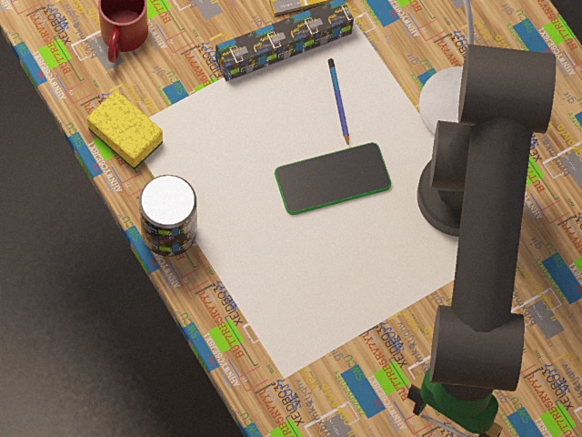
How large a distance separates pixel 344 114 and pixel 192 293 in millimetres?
328

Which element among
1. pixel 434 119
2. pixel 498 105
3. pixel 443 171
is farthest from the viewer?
pixel 434 119

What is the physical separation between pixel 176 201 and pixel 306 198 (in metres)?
0.205

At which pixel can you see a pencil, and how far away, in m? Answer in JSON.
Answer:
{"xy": [338, 100], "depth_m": 2.853}

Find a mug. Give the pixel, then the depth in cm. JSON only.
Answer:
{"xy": [123, 25], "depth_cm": 280.2}

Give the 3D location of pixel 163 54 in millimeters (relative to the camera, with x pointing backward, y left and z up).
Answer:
(-2877, 175, 225)

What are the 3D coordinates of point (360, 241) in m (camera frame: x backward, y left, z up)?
(-2.785, -0.092, -0.031)

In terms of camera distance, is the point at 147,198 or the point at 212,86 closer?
the point at 147,198

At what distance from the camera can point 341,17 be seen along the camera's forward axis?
285.8cm

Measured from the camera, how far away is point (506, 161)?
7.547 feet

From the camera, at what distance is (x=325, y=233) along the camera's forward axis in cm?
278.8

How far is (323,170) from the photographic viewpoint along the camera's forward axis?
2812mm

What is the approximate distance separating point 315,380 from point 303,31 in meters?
0.482

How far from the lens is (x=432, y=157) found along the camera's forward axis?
272.4 cm

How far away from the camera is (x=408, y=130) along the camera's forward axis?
2.849 metres

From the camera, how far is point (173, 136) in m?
2.831

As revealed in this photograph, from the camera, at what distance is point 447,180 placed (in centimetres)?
266.4

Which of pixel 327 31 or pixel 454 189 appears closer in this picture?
pixel 454 189

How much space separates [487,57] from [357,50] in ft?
2.036
